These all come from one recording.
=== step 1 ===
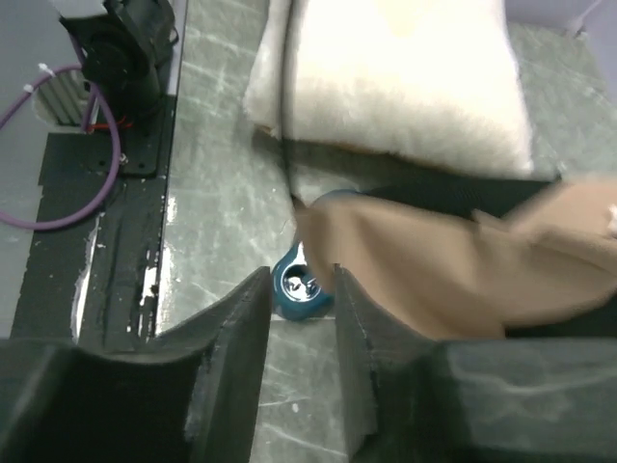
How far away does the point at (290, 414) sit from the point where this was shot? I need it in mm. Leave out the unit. 360
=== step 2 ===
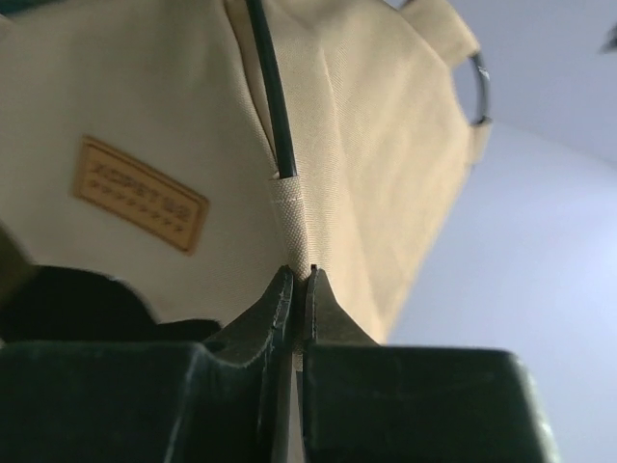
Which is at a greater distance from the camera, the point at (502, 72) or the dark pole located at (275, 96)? point at (502, 72)
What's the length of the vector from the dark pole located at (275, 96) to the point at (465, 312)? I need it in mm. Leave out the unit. 589
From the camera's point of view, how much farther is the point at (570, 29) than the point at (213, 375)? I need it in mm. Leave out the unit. 549
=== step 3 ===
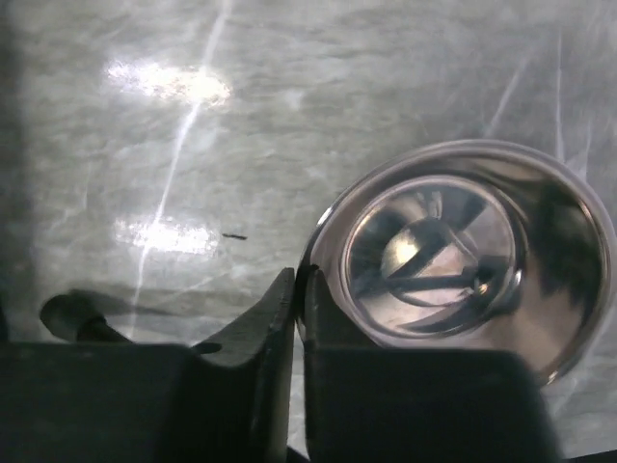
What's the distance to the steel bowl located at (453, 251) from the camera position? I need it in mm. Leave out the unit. 163
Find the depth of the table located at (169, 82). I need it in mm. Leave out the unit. 146
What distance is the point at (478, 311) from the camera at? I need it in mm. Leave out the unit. 171
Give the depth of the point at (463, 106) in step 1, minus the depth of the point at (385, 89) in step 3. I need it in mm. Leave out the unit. 268
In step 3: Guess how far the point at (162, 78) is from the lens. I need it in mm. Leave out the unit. 145
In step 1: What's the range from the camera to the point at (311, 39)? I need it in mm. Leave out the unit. 396
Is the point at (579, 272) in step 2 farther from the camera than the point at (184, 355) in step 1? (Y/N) Y
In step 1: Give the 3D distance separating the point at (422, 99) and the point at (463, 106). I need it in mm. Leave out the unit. 49
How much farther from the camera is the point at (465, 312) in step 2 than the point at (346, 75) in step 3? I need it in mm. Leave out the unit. 481
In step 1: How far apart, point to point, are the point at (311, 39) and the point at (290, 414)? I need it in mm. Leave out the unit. 378
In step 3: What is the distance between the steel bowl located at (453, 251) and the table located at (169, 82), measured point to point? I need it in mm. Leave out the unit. 135
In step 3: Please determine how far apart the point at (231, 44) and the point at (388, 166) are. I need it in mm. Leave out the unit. 76
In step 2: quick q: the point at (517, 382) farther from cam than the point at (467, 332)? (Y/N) N
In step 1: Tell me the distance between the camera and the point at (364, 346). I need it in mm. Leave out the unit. 75
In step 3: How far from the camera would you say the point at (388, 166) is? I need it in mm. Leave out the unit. 151
